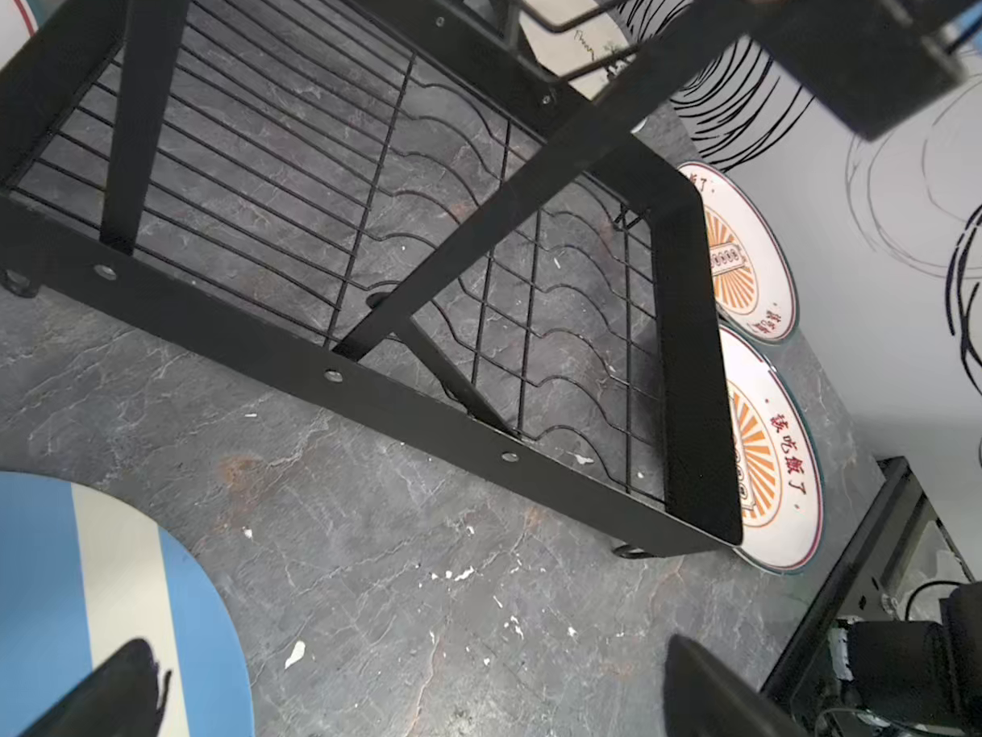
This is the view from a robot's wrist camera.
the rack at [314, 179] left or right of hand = Left.
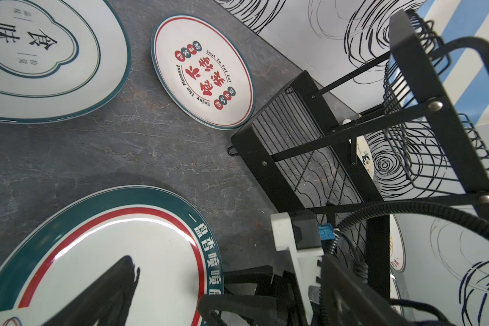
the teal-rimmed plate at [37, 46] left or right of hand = Left.
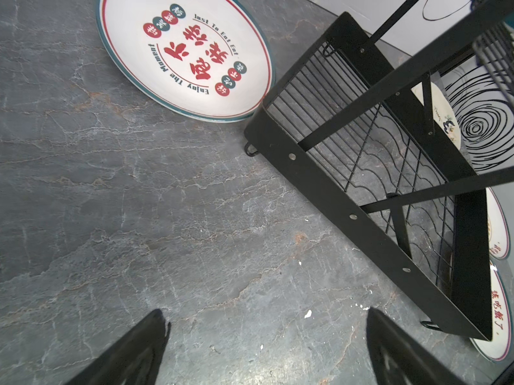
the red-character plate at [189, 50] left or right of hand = Left.
